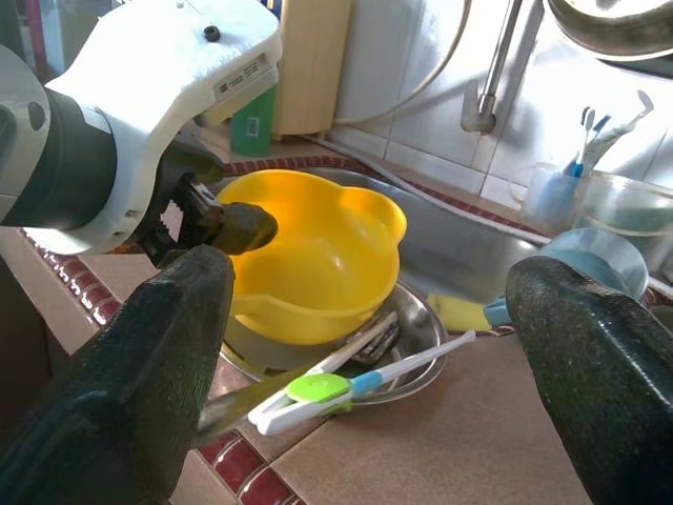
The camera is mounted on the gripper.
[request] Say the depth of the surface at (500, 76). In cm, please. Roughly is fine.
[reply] 59 cm
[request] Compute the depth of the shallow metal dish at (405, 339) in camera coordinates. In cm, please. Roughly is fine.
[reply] 27 cm
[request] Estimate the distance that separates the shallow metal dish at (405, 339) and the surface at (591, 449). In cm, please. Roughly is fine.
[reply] 20 cm
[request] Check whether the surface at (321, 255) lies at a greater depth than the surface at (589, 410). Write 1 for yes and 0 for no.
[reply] 1
